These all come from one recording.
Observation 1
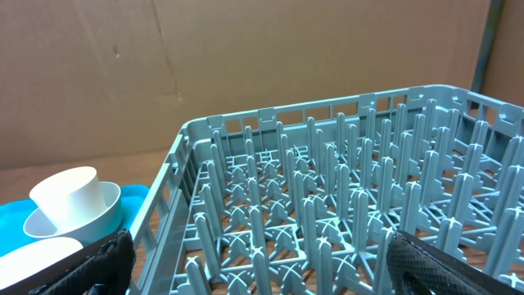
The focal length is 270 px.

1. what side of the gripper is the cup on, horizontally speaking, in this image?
Left.
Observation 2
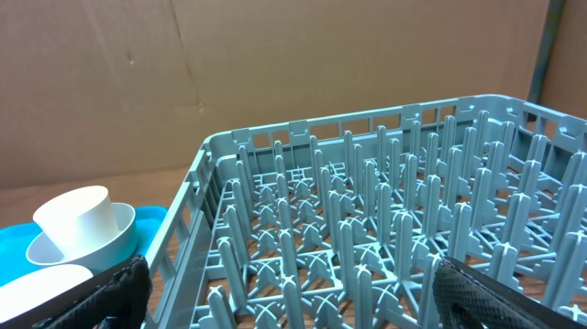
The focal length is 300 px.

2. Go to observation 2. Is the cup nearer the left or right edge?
Left.
